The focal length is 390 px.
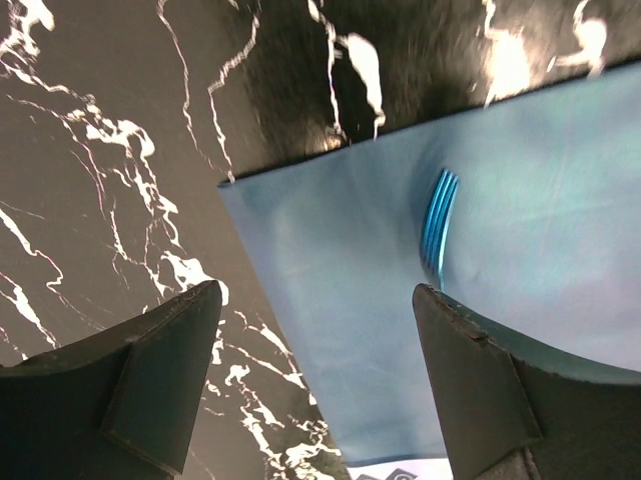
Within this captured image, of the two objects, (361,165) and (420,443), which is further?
(420,443)

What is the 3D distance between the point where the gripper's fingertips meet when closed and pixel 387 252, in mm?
40

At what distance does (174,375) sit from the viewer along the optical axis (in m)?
0.105

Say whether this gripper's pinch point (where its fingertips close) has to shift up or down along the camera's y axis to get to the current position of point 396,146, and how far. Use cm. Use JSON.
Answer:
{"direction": "up", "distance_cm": 5.6}

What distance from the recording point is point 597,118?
5.05 inches

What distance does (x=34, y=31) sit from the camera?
15.1 centimetres

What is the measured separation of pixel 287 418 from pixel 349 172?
166 millimetres

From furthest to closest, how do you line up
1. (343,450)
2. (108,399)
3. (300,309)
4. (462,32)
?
(343,450) → (300,309) → (462,32) → (108,399)

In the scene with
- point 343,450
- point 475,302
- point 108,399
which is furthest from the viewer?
point 343,450

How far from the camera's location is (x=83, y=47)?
15.1 cm

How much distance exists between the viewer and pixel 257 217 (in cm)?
17.3

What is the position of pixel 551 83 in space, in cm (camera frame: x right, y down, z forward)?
(7.6, -5.3, 12.7)

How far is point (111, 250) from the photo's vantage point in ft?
0.658

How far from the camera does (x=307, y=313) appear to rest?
19.5cm

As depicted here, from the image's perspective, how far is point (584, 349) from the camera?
174 millimetres

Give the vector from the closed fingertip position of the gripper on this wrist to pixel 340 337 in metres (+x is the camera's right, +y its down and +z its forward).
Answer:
(0.011, 0.029, 0.050)

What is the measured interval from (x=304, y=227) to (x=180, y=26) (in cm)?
9.0

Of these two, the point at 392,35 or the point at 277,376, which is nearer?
the point at 392,35

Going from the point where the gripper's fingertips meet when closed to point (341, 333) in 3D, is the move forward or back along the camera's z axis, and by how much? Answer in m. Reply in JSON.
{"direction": "forward", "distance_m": 0.048}

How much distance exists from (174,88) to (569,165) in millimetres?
150

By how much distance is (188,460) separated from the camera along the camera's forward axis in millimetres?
290

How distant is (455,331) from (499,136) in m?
0.074

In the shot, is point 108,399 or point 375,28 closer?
point 108,399

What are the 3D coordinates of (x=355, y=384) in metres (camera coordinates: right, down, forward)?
(0.018, 0.077, 0.214)

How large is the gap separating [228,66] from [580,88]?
12.1 centimetres

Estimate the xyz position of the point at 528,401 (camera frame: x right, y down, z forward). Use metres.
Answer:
(0.037, 0.028, 0.070)

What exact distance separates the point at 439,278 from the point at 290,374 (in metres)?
0.104
